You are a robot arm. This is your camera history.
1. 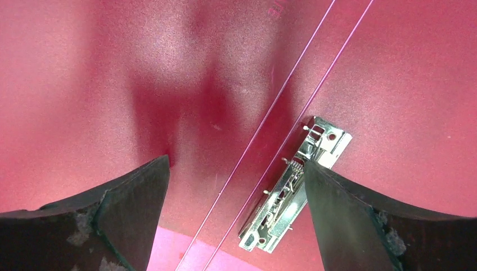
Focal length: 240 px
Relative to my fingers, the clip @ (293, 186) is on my right.
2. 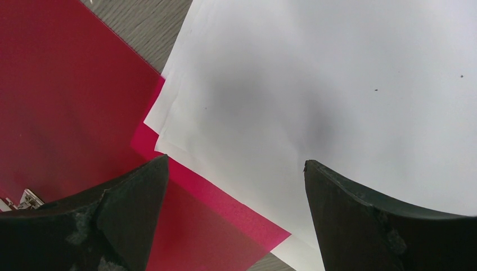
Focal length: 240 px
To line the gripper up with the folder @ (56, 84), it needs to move 15.7 cm left.
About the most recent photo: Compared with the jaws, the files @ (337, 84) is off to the right.
